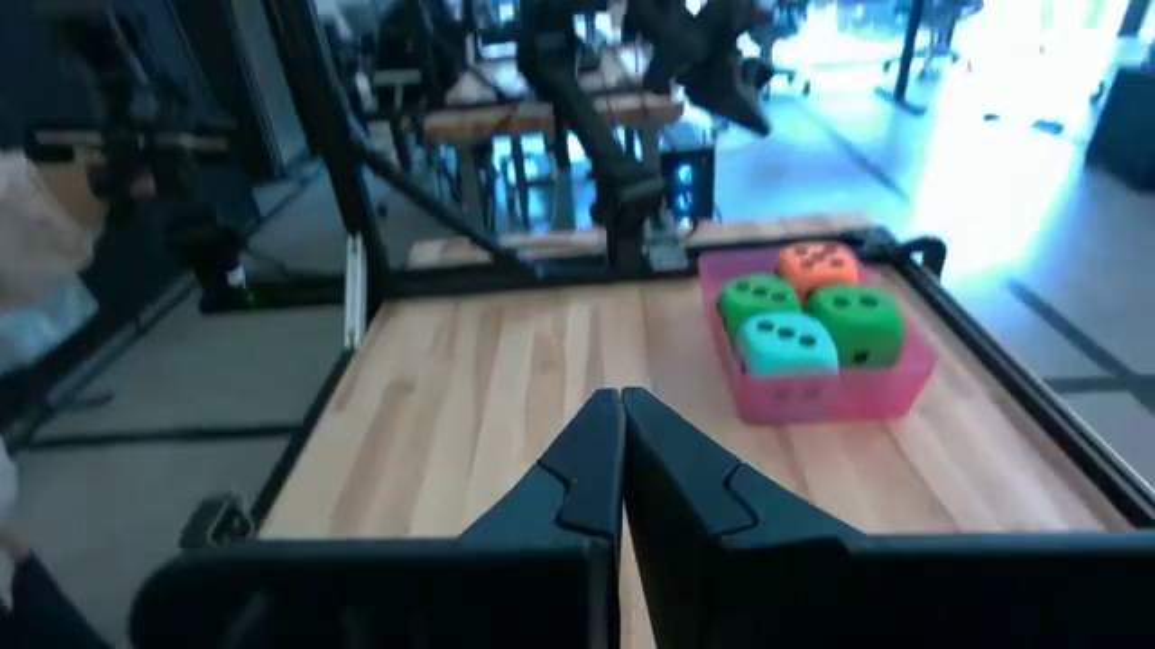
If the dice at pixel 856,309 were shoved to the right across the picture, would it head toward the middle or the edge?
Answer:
the edge
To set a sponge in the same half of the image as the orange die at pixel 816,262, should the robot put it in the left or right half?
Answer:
right
